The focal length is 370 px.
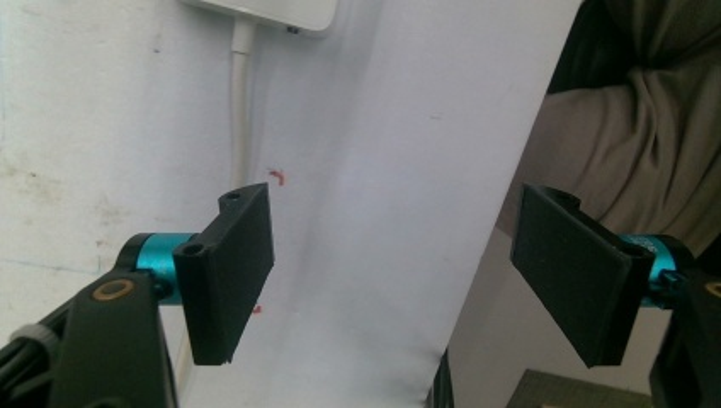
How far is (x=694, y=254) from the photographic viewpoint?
371 mm

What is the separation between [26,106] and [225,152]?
10.9 cm

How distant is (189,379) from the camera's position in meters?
0.270

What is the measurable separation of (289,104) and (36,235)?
17.9cm

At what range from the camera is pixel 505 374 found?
43.29 inches

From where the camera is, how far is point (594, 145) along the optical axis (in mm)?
356

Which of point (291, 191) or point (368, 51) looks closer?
point (368, 51)

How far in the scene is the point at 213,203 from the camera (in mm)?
229

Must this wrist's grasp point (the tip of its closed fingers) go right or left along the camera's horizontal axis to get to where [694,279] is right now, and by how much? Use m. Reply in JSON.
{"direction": "right", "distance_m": 0.053}

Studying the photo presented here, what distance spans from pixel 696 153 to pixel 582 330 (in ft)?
1.273

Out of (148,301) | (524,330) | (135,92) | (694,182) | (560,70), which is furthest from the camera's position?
(524,330)

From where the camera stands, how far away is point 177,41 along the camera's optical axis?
19.9cm

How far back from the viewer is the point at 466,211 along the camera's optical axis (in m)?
0.243

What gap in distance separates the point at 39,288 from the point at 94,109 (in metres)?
0.127

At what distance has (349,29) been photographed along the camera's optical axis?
204 mm

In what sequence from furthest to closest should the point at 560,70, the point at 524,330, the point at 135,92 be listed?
the point at 524,330 → the point at 560,70 → the point at 135,92

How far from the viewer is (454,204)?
9.50 inches

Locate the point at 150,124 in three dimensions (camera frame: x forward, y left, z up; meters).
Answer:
(0.212, 0.121, 0.046)

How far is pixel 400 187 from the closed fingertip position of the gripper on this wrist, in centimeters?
12.5

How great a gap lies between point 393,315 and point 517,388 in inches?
42.65

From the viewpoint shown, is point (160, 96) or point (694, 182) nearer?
point (160, 96)

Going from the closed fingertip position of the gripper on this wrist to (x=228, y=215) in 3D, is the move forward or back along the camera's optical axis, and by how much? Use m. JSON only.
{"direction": "back", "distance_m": 0.021}

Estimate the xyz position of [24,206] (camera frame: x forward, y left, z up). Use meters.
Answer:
(0.221, 0.203, -0.001)

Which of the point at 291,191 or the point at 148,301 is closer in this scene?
the point at 148,301

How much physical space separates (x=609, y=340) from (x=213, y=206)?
0.212 meters

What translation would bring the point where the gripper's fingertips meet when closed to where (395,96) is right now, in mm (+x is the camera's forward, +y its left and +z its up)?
(105, -10, 65)

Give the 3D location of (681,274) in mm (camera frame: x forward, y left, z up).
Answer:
(75, -66, -14)
